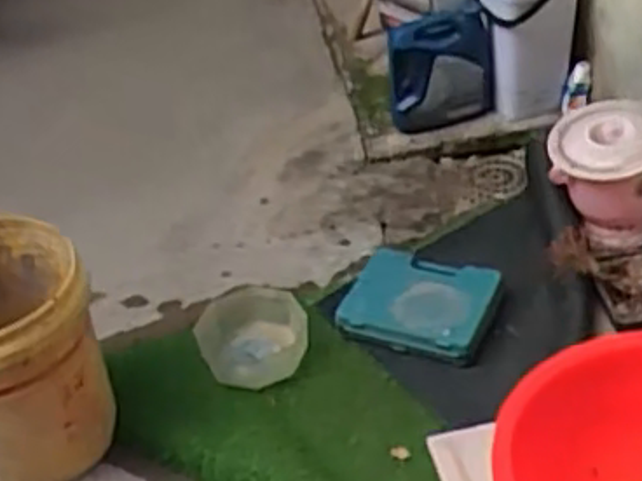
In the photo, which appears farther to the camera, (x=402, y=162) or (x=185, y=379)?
(x=402, y=162)

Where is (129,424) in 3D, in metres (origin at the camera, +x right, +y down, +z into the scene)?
(-0.309, 0.298, 1.596)

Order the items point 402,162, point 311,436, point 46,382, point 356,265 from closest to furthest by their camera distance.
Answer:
point 46,382
point 311,436
point 356,265
point 402,162

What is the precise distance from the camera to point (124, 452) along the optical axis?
5.137 ft

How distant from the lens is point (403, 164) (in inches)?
80.34

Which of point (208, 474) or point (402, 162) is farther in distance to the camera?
point (402, 162)

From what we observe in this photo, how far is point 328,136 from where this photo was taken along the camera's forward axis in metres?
2.175

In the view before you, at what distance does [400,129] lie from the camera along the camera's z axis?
2.070 meters

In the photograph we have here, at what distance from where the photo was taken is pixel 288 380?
167.6 centimetres

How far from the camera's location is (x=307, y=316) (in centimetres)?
173.7

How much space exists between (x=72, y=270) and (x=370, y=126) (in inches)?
32.45

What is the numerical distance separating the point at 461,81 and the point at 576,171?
14.95 inches

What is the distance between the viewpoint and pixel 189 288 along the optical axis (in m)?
1.889

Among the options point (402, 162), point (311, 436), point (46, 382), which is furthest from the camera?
point (402, 162)

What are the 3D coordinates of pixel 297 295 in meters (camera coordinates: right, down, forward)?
(-0.042, 0.100, 1.778)

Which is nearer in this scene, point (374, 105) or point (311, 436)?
point (311, 436)

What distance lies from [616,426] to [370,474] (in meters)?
0.576

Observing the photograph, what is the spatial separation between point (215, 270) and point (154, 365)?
0.979 ft

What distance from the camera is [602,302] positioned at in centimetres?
165.3

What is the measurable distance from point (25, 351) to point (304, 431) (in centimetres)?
48.5

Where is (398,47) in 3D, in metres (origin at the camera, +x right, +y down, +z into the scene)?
(0.156, -0.385, 1.957)

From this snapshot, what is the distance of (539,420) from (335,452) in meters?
0.601

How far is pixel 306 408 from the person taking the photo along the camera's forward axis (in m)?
1.649
